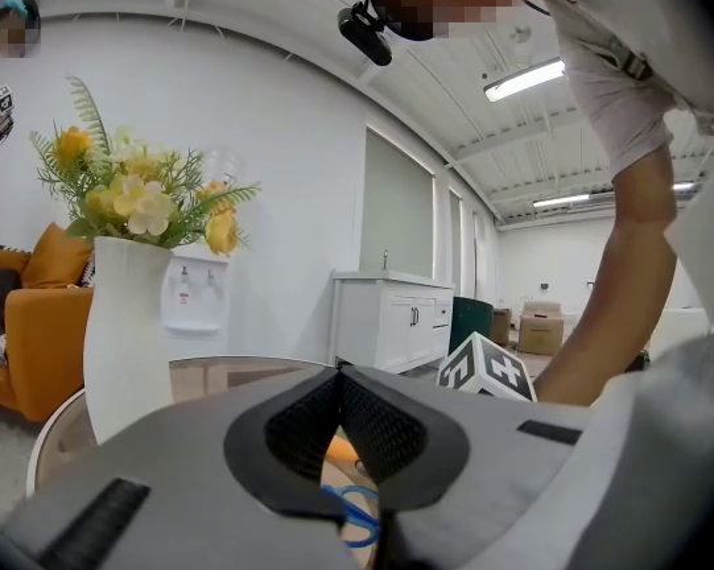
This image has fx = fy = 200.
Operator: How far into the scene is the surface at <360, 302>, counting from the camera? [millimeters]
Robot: Approx. 1267 millimeters
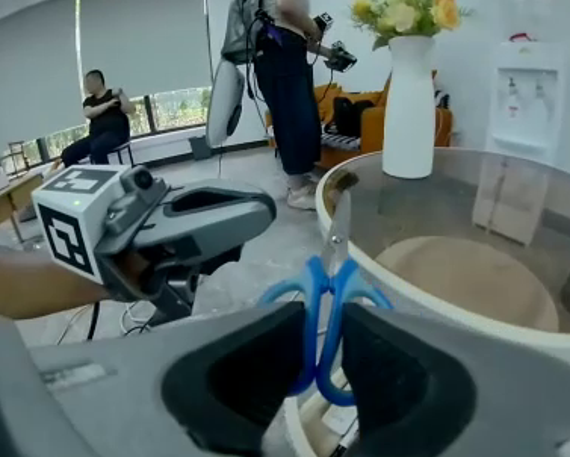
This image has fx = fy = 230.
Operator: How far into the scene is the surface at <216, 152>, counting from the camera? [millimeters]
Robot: Approx. 3002 millimeters
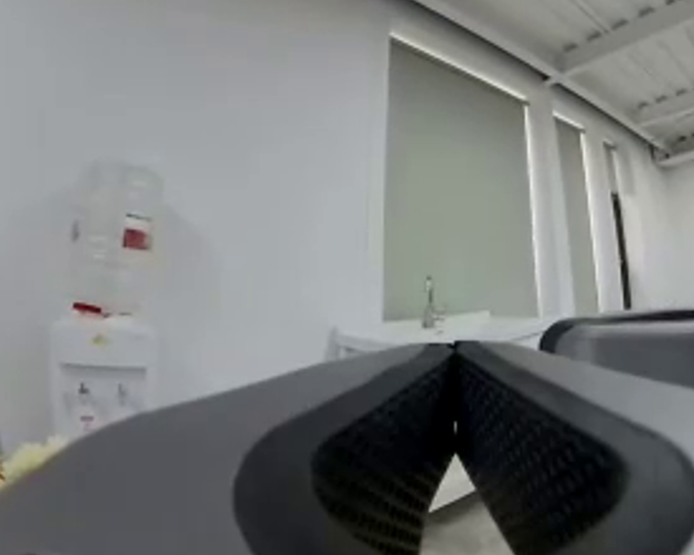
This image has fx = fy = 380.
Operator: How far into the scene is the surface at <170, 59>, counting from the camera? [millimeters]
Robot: Approx. 1411 millimeters
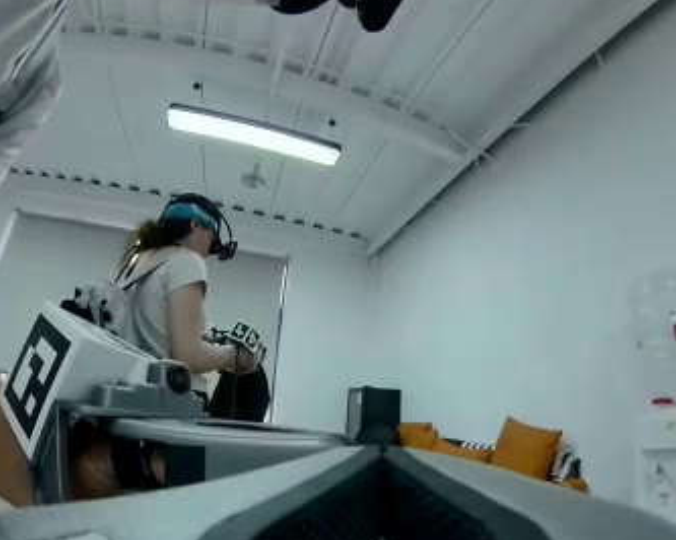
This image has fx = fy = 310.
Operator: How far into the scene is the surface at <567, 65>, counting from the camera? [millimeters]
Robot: Approx. 1318 millimeters
